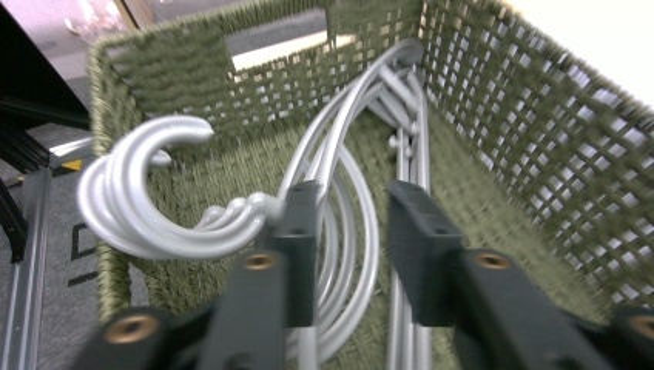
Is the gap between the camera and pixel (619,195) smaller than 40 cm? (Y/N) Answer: Y
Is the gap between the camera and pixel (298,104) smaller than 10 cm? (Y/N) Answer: N
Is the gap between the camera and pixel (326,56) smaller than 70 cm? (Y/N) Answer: Y
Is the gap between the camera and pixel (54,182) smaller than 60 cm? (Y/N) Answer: N
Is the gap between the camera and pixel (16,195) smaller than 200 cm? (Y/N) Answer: Y
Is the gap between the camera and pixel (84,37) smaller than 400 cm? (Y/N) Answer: Y
